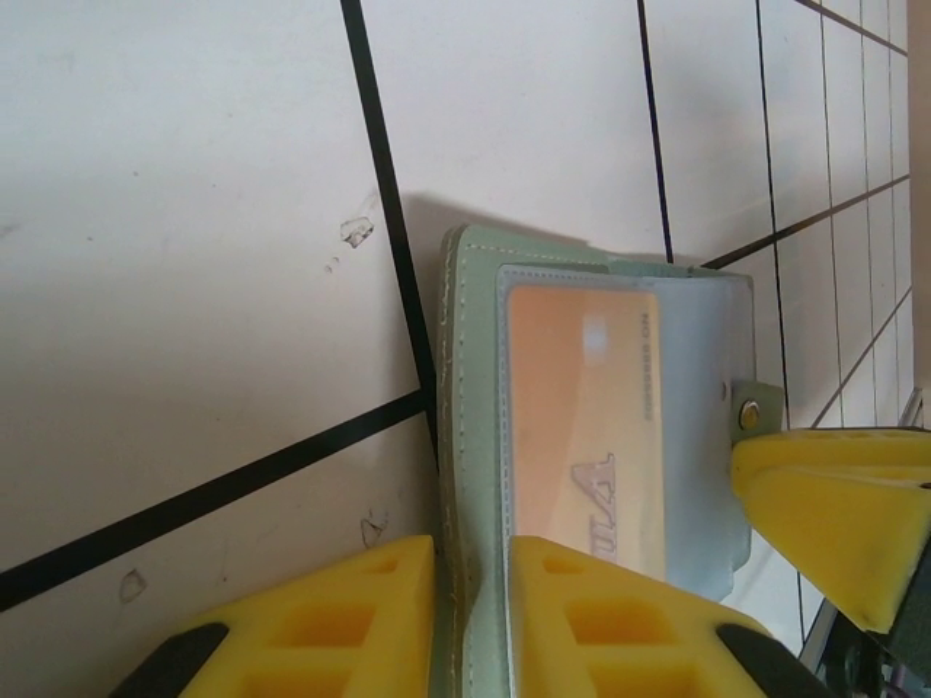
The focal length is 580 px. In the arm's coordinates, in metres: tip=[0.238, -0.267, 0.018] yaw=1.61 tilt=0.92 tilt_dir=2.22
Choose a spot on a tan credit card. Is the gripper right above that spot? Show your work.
Tan credit card: pixel (584, 345)
Spot straight below the gripper: (469, 561)
Gap right in the picture ≈ 0.031 m
Gap up in the picture ≈ 0.037 m
Picture right, in the arm's axes = (cos(yaw), sin(yaw)) = (cos(1.61), sin(1.61)) = (-0.039, 0.999)
Picture up, in the arm's axes = (-sin(yaw), cos(yaw)) = (-0.999, -0.039)
Move = gap right × picture right + gap up × picture up = 0.031 × (-0.039, 0.999) + 0.037 × (-0.999, -0.039) = (-0.038, 0.030) m
New position = tip + move = (0.238, -0.267) + (-0.038, 0.030) = (0.200, -0.237) m
Length of the move = √((-0.038)² + 0.030²) = 0.048 m
Lined up (within 0.02 m)? 0.048 ≥ 0.02, so no
